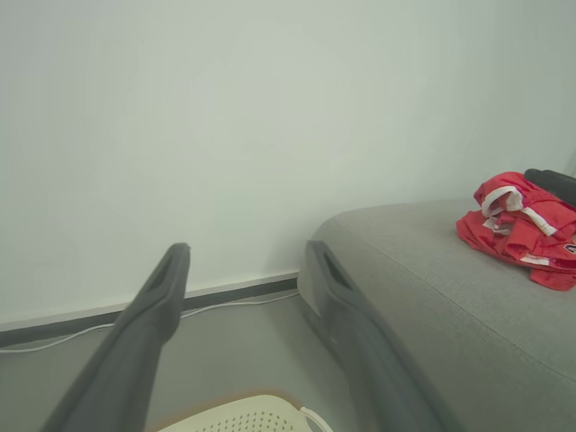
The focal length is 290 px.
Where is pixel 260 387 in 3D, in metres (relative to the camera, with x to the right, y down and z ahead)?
(-0.062, 0.390, 0.636)

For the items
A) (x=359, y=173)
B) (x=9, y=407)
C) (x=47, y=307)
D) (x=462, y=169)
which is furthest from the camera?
(x=462, y=169)

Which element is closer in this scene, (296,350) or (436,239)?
(436,239)

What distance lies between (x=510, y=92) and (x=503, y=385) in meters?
1.000

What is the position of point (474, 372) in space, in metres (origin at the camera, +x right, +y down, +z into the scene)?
(0.261, 0.219, 0.417)

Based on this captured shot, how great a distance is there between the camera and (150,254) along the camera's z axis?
2.193 ft

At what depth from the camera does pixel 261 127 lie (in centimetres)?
67.0

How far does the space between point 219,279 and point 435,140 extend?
0.794 meters

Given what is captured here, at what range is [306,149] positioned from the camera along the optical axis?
0.760 m

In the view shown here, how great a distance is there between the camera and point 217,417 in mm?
435

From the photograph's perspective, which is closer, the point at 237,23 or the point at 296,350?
the point at 237,23

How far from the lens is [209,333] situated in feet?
2.424

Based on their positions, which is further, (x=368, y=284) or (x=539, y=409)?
(x=368, y=284)

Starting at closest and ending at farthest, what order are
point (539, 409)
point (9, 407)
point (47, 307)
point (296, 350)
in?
point (539, 409) → point (9, 407) → point (47, 307) → point (296, 350)

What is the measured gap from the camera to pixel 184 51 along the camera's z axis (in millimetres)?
523

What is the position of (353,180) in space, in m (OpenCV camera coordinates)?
(0.191, -0.102, 0.895)

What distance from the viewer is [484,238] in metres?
0.587

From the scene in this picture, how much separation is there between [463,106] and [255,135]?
0.688 metres

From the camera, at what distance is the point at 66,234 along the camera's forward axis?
548 millimetres

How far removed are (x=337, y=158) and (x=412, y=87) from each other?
0.885 feet

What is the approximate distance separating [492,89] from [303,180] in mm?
690

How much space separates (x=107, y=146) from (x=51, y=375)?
49.6 centimetres

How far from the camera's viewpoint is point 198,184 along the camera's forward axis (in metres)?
0.655
